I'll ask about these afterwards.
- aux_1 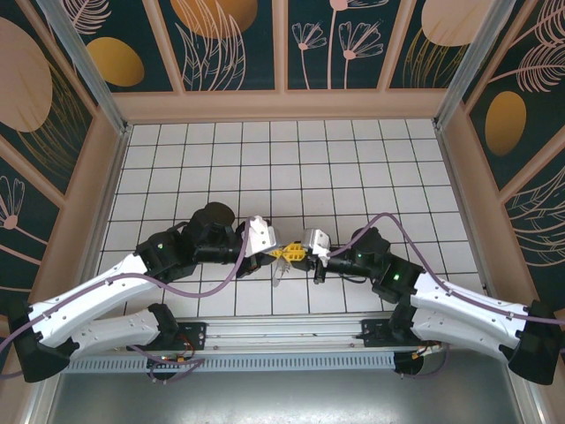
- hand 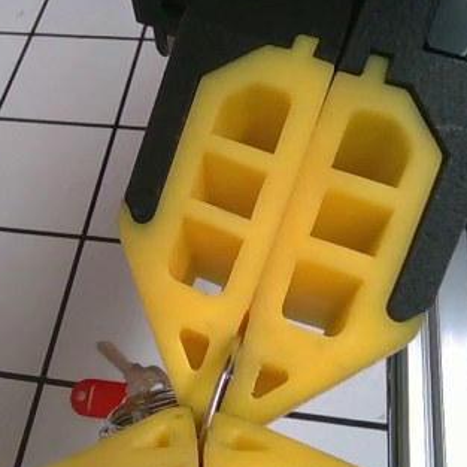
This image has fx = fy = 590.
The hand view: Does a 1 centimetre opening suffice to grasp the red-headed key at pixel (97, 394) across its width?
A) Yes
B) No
B

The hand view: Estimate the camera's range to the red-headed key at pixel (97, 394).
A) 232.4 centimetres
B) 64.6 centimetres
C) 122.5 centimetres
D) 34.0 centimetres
D

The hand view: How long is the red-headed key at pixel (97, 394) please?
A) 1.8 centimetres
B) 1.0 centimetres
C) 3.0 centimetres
C

